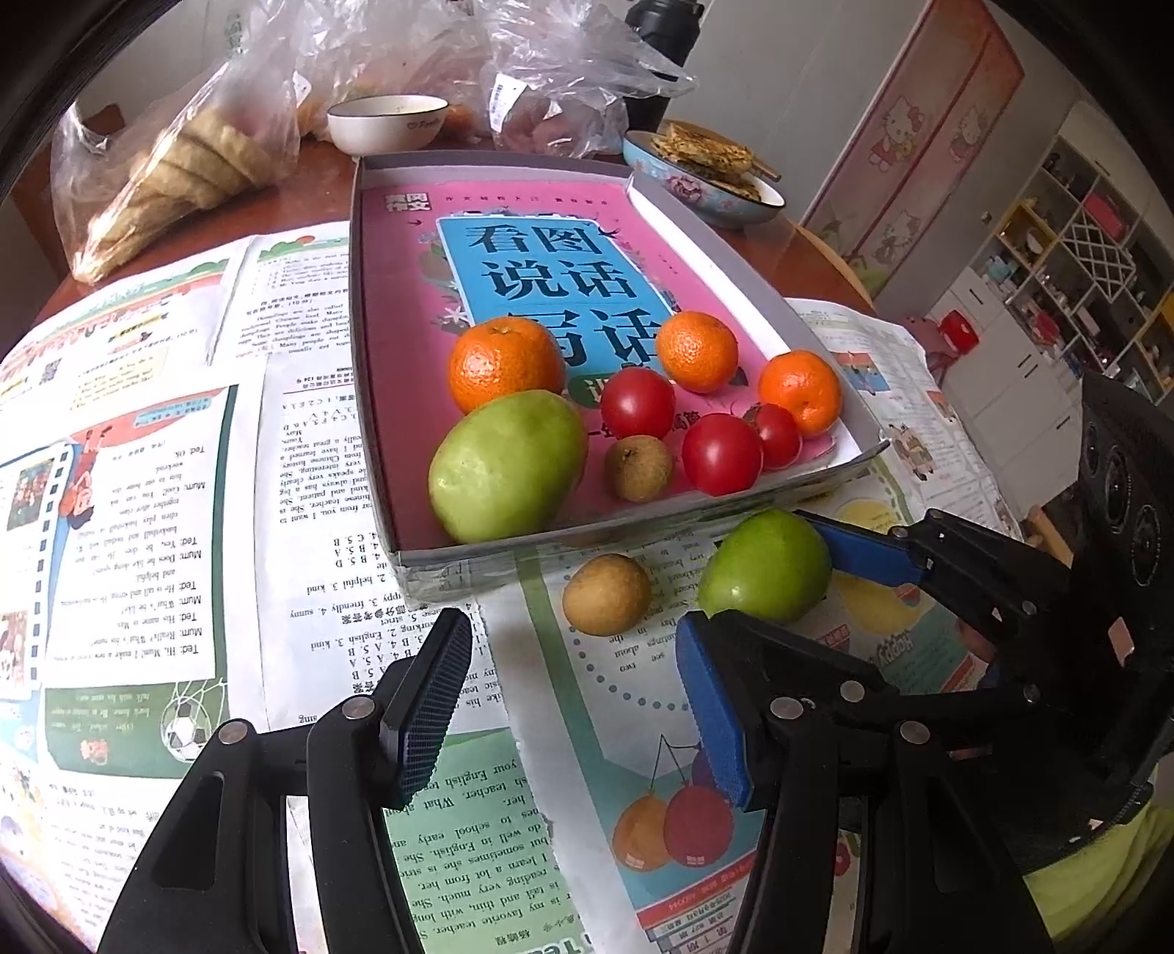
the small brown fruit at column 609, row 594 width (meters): 0.03
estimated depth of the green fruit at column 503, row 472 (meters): 0.11
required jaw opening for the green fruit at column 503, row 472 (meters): 0.04
